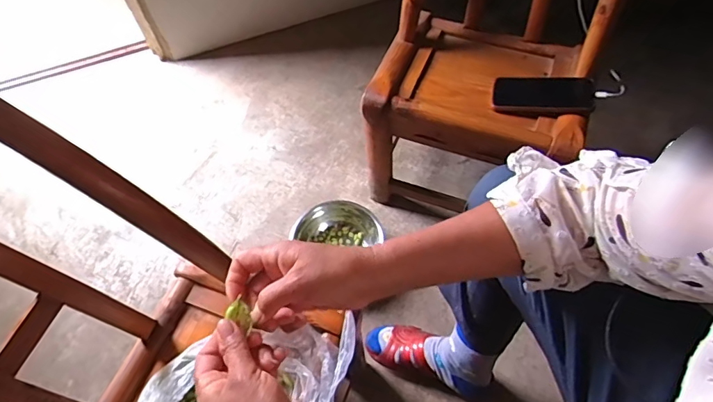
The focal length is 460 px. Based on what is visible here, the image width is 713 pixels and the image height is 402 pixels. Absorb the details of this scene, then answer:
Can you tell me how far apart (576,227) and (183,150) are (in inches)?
40.61

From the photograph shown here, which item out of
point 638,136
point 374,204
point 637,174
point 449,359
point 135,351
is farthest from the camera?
point 638,136

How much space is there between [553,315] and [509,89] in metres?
0.46

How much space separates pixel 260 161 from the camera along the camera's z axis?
1.19m

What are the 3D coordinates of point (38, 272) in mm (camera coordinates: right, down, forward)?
(-330, 74, 482)

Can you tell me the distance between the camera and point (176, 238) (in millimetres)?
569

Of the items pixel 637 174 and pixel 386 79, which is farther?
pixel 386 79

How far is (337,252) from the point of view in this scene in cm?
39.0

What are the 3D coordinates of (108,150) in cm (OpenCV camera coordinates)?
(-64.0, -13.0, 119.6)

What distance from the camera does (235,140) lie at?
122.2 centimetres

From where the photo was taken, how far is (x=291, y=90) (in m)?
1.31

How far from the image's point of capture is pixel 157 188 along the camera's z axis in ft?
3.71

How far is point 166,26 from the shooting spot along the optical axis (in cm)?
132.4

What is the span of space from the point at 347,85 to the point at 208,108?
39.3 cm

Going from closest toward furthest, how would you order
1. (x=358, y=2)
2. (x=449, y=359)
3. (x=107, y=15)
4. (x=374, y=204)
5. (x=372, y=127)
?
(x=449, y=359) → (x=372, y=127) → (x=374, y=204) → (x=358, y=2) → (x=107, y=15)

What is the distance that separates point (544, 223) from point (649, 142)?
1026 millimetres

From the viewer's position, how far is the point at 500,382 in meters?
0.88

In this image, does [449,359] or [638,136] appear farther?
[638,136]

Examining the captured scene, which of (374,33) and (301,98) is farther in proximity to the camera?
(374,33)

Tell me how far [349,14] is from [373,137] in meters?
0.78

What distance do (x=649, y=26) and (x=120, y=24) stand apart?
78.82 inches

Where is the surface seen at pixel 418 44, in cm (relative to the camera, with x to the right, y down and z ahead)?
(11.9, -30.3, 89.8)

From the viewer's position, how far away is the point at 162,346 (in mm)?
625
